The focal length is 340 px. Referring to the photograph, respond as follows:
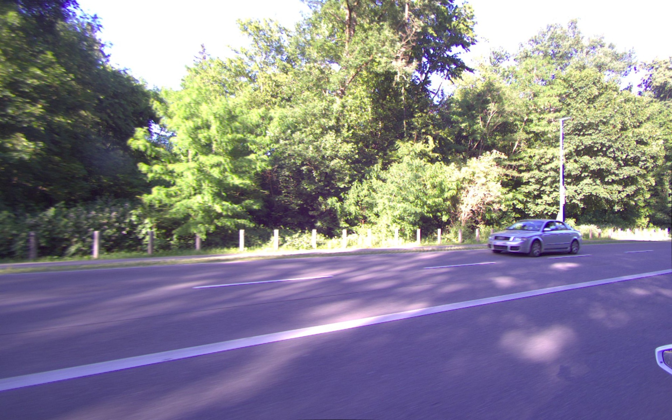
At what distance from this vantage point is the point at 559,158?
82.1 feet

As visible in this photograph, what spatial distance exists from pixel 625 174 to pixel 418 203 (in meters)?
17.7

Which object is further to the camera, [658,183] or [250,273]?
[658,183]

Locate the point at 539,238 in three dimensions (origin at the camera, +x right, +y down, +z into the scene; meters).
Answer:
(7.61, 0.95, 13.06)

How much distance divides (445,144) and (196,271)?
2631 cm

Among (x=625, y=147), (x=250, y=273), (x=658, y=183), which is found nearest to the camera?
(x=250, y=273)

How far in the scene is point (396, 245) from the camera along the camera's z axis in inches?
646

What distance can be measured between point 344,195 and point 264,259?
483 inches

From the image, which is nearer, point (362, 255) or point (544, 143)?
point (362, 255)

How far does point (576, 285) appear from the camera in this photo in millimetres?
7314

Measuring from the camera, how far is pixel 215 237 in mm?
14681

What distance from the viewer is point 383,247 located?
1445 centimetres

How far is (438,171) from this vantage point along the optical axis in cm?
2238

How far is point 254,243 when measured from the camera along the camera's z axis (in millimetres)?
15305

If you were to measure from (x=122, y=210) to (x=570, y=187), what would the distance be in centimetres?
2994

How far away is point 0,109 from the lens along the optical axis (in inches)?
450

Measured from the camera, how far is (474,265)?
9.44m

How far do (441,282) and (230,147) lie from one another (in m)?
13.4

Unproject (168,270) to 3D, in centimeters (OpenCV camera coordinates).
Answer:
(-402, 131, 815)

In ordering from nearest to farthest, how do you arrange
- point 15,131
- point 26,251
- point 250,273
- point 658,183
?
point 250,273 < point 26,251 < point 15,131 < point 658,183

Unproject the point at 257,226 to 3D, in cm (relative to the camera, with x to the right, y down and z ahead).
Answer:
(-424, 72, 1801)

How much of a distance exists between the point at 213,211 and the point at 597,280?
12838 mm

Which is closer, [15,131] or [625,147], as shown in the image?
[15,131]
